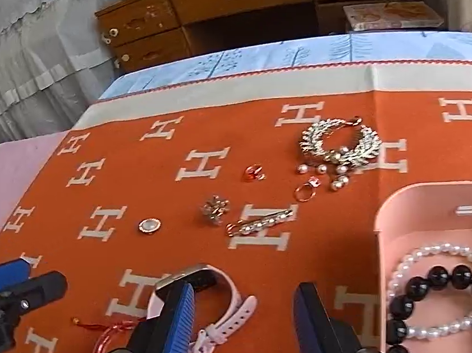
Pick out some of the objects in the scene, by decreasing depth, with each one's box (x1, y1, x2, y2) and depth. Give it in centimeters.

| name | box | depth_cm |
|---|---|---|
| round white button | [138, 218, 161, 234] | 30.5 |
| ring | [244, 164, 266, 182] | 30.4 |
| ring | [294, 178, 320, 203] | 28.0 |

